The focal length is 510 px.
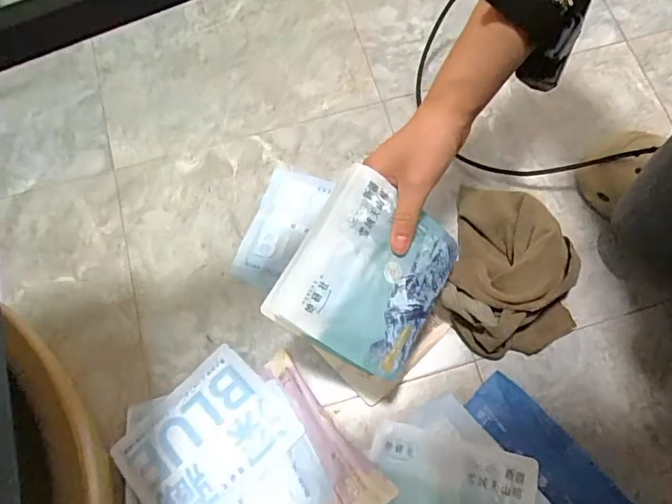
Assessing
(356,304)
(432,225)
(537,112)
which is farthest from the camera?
(537,112)

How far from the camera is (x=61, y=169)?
0.57 meters

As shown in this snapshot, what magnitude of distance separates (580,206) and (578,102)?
5.20 inches

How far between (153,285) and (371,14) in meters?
0.40

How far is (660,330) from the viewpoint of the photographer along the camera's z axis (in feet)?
1.53

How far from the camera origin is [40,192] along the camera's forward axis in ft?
1.82

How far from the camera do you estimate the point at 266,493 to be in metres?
0.40

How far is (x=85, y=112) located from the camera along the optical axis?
1.867 feet

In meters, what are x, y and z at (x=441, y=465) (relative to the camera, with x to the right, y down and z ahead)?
(0.085, 0.171, 0.399)

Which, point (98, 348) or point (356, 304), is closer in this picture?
point (356, 304)

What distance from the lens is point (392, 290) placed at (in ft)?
1.28

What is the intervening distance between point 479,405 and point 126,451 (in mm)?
307

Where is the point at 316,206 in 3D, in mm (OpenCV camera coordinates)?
(-19, -47, 524)

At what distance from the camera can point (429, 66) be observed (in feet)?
1.94

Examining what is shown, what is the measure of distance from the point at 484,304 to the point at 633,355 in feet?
0.53

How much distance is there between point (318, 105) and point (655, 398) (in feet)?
1.48

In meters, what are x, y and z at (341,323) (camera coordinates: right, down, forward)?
(0.005, 0.053, 0.373)

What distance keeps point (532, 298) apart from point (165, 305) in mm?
346

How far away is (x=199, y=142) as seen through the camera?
1.862 ft

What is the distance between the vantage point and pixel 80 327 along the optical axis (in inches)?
19.96

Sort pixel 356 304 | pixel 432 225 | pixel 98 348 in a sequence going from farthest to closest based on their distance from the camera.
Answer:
1. pixel 98 348
2. pixel 432 225
3. pixel 356 304
